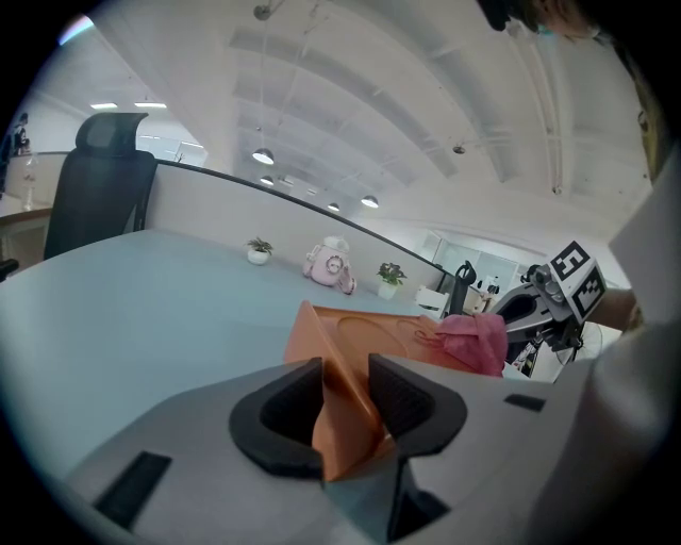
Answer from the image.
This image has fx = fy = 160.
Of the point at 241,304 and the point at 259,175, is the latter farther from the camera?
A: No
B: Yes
B: Yes
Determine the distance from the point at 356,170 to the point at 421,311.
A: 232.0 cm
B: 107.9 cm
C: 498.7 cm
C: 498.7 cm
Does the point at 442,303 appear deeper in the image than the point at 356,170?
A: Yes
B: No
B: No
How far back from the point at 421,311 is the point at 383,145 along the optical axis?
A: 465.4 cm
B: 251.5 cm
B: 251.5 cm
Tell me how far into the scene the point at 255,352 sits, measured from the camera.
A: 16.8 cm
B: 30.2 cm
A: 16.8 cm
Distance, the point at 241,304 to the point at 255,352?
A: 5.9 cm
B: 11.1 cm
B: 11.1 cm
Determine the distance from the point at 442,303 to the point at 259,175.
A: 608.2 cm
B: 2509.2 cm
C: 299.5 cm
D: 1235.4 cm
A: 608.2 cm
